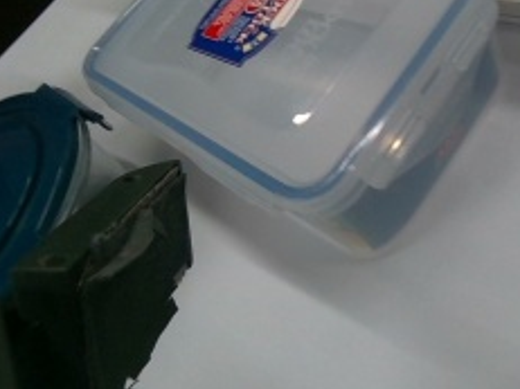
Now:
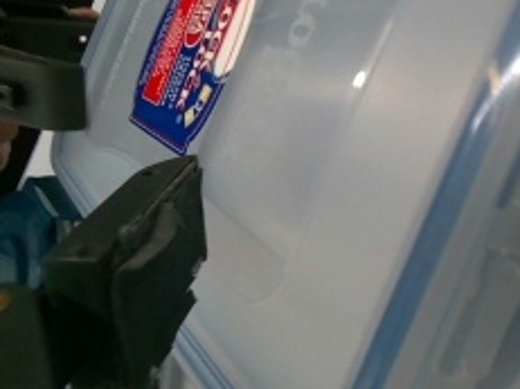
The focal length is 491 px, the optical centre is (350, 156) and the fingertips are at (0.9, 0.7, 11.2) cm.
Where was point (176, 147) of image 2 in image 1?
[234, 62]
